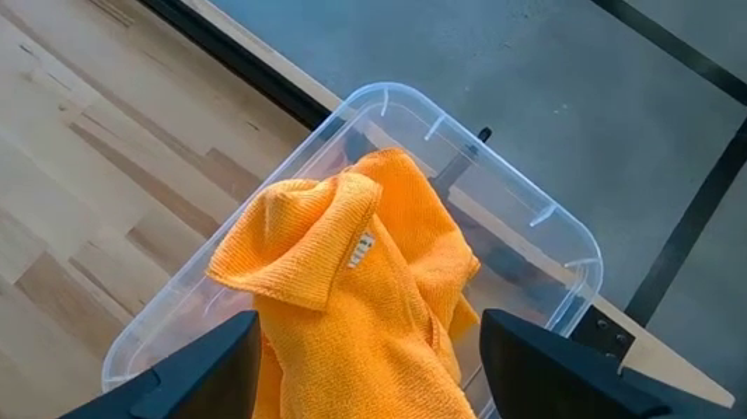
To aim at the orange towel near x=353, y=335, must I shift up or down in what my camera sees? In the picture, down.
How far must you still advance to be level with the orange towel near x=353, y=335? Use centimetres. About 12.9 cm, forward only.
